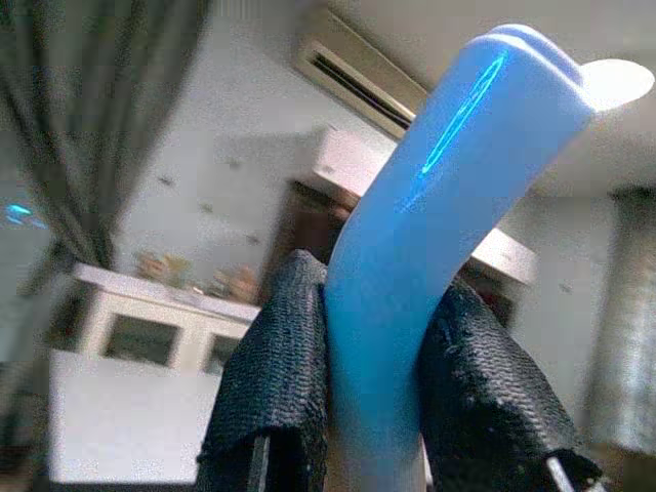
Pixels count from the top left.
What distance separates pixel (453,145) from the camera? -> about 6.8cm
what is distance of pixel (469,62) to the camera -> about 7.0cm
Tell me how far into the scene pixel (437,115) sits, measured from the camera. -> about 7.1cm
At what distance from the camera does pixel (505,115) appear? -> about 6.7cm
